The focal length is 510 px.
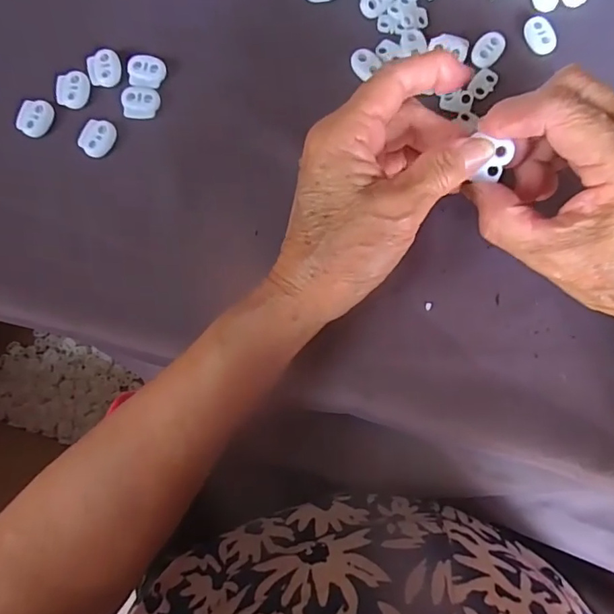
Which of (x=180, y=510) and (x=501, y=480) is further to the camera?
(x=501, y=480)

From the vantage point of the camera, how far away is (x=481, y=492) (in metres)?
0.330

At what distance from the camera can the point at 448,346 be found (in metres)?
0.283

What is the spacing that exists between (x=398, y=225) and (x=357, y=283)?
0.102ft

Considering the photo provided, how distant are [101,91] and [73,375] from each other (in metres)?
0.606

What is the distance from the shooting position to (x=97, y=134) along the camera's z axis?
0.299 m

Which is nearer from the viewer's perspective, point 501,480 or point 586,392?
point 586,392

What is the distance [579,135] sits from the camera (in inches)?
8.09

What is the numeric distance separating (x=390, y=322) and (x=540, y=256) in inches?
3.34

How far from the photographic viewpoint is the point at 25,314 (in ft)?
0.937

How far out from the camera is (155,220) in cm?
29.8

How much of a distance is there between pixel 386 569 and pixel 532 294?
0.173 meters

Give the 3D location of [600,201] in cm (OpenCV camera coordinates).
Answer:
(12.3, -4.4, 21.3)

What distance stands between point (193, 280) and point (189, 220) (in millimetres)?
36

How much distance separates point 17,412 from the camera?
803 millimetres

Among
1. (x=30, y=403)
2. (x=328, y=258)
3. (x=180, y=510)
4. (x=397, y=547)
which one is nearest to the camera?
(x=328, y=258)

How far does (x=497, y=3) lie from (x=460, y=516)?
0.323 meters

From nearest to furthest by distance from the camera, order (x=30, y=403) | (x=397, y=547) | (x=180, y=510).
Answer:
1. (x=180, y=510)
2. (x=397, y=547)
3. (x=30, y=403)

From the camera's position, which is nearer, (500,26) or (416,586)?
(416,586)

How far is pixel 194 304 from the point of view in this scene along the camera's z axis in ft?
0.957

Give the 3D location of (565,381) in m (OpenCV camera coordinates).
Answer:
(0.142, 0.041, 0.279)

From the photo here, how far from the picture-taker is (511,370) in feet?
0.927

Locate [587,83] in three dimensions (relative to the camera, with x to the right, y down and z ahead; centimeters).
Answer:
(11.8, -9.4, 21.5)
